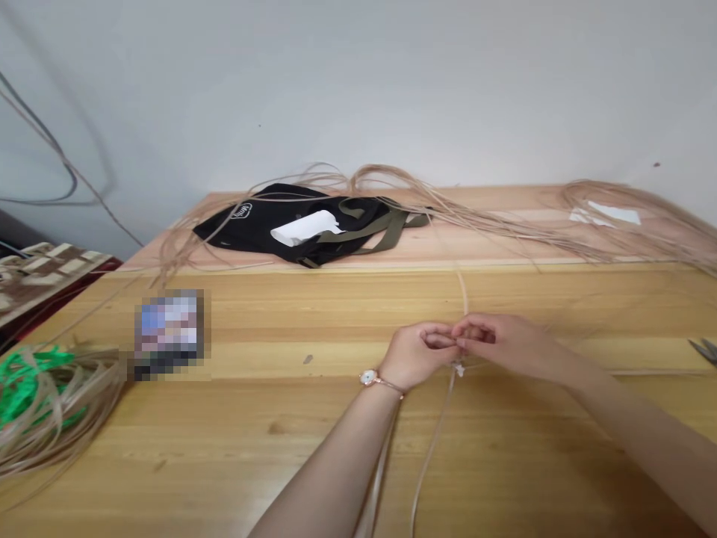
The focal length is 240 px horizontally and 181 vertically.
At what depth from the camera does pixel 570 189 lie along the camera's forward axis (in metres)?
0.535

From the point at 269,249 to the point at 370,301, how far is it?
26.3 cm

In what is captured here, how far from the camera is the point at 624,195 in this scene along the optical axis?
49.1 cm

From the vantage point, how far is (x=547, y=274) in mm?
366

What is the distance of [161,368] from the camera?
37.3 cm

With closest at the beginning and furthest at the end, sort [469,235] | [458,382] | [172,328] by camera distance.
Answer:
[458,382] < [172,328] < [469,235]

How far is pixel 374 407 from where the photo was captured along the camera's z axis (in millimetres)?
218

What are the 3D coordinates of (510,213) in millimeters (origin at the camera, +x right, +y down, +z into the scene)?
(353, -174, 506)

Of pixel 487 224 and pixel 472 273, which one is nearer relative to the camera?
pixel 472 273

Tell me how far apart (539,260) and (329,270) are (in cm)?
38.5

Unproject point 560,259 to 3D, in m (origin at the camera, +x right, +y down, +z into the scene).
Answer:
(0.369, -0.023, 0.381)

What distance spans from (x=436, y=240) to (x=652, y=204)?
1.782 feet

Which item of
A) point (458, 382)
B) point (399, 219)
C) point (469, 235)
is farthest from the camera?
point (399, 219)

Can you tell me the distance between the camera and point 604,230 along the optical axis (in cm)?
42.1

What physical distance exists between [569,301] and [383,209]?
43.5cm

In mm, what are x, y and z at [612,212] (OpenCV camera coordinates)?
(570, -171, 454)

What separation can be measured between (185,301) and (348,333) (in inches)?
11.10

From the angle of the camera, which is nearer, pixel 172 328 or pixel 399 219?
pixel 172 328

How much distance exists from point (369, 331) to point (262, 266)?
27.1cm

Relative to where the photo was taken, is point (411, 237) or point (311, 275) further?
point (411, 237)

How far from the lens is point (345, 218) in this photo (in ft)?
1.755

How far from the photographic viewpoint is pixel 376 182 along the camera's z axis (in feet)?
2.143

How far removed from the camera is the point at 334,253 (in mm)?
468
